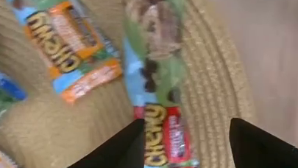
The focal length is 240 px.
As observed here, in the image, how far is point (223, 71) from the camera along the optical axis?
138 mm

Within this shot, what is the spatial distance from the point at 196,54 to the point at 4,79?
0.110 m

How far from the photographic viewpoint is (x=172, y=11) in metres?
0.127

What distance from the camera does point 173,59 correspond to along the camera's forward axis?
13.1 cm

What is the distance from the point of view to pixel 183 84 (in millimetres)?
139

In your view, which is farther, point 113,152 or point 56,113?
point 56,113

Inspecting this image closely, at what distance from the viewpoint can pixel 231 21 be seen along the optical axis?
0.135m

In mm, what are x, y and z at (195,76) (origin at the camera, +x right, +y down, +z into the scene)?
(28, -5, 139)

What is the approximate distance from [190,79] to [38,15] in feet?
0.295

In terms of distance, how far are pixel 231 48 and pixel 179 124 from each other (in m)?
0.053

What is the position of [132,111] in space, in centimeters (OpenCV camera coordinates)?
(-1.0, 1.6, 14.3)

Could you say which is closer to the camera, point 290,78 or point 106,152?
point 106,152

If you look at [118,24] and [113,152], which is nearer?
[113,152]

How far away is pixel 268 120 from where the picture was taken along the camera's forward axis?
0.138 m

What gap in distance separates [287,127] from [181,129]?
0.064 m

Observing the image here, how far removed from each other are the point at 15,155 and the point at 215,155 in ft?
0.406

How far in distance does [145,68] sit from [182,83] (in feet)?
0.078

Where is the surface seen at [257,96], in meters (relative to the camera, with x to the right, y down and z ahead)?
(0.064, 0.008, 0.137)

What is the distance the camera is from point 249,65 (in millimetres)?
136

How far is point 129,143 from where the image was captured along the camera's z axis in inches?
3.13

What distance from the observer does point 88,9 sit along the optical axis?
0.138m
